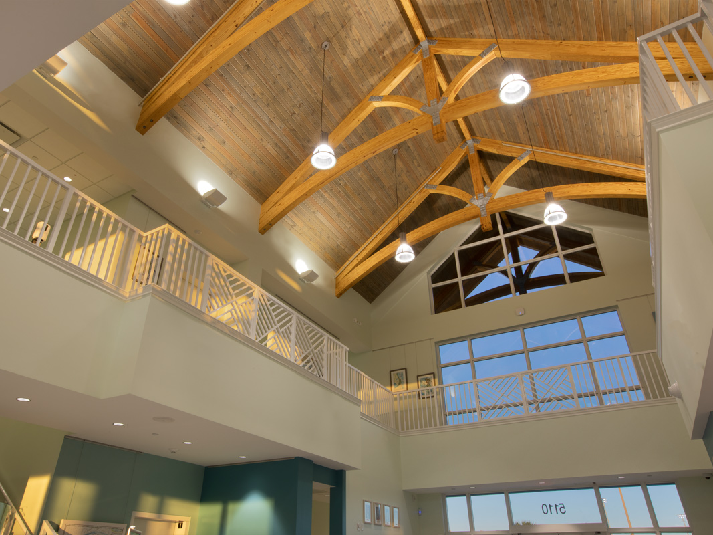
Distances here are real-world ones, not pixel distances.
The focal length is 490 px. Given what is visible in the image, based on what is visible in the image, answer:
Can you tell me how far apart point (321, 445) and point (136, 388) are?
3.59 metres

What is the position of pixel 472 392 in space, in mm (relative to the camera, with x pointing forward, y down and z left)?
(11139, 2837, -2627)

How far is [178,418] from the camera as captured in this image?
571 cm

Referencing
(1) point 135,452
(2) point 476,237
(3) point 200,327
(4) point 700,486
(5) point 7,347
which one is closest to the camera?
(5) point 7,347

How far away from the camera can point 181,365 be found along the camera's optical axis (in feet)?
18.2

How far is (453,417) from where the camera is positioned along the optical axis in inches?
453

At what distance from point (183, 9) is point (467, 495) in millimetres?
10875

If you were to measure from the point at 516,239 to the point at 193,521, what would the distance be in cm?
1036

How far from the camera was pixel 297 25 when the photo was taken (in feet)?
28.0

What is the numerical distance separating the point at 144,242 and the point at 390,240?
8.71m

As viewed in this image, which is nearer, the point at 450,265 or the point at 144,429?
the point at 144,429

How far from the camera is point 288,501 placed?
750cm

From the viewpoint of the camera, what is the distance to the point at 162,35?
7.66m

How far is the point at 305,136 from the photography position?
1016 cm

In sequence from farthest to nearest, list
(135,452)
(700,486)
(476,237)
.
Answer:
(476,237) > (700,486) > (135,452)

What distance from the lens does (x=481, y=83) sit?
1022cm

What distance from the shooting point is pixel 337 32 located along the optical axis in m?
8.91

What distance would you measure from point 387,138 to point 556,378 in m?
6.09

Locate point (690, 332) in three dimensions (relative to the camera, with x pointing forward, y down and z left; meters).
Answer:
(4.65, 0.60, -3.12)

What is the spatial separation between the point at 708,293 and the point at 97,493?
24.5 ft

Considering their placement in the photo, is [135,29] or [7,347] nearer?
[7,347]

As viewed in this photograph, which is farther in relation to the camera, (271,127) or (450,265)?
(450,265)

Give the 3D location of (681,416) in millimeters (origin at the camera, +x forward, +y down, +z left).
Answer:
(8466, 2527, -5527)
